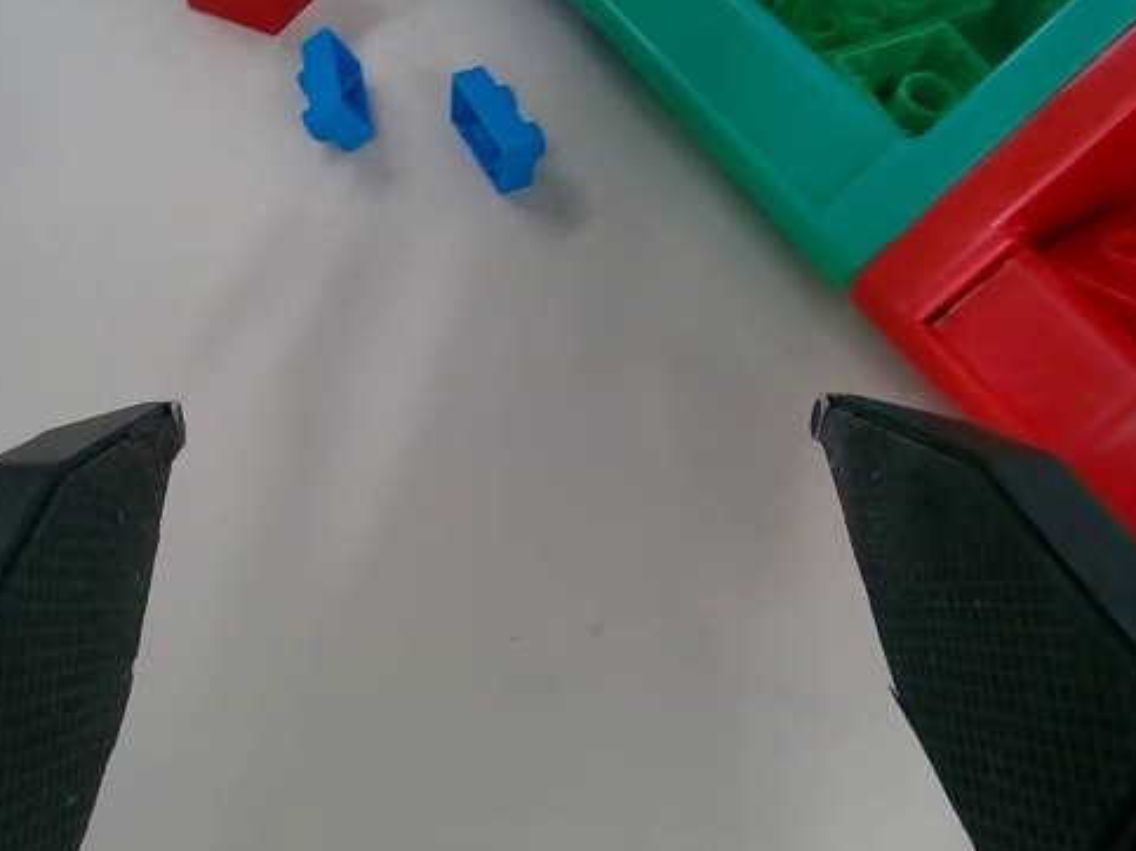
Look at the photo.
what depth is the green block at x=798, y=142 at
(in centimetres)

The green block at x=798, y=142 sits about 19 cm away.

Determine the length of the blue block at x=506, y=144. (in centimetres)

Around 3 cm long.

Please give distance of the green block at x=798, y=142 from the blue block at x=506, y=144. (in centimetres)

Somewhere around 7 cm.

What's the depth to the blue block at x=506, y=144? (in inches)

It's roughly 9 in from the lens.

